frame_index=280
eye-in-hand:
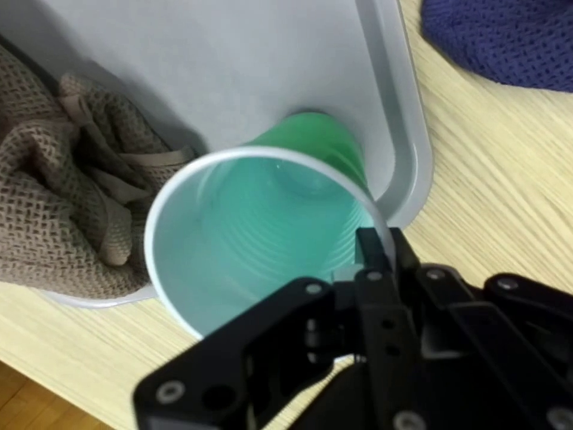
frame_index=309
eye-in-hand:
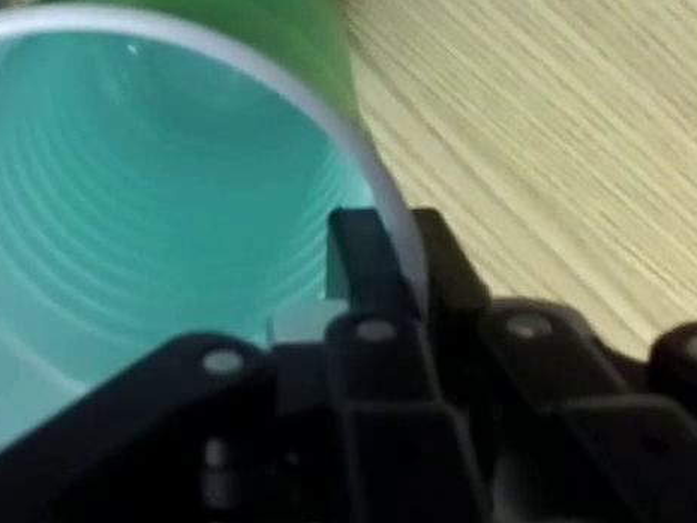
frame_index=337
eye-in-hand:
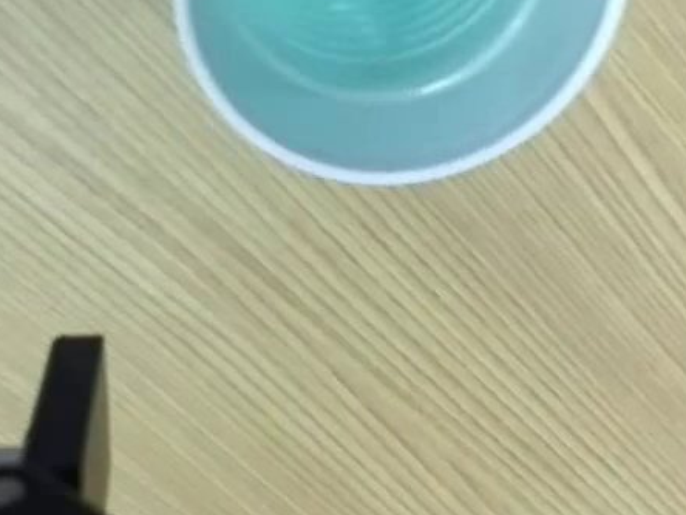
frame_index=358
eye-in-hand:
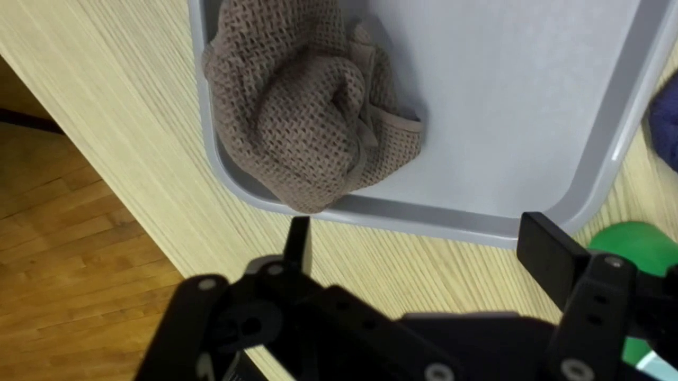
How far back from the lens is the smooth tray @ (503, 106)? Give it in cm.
About 27.3 cm.

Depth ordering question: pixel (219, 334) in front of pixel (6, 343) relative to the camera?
Yes.

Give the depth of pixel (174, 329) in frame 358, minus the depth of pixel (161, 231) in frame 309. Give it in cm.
-14.1 cm.

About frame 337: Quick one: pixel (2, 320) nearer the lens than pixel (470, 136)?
No.

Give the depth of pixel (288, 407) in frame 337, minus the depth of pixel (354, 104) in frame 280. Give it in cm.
20.7 cm.

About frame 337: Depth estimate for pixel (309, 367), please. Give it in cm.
About 44.2 cm.

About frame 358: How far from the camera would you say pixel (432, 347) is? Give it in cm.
About 7.5 cm.

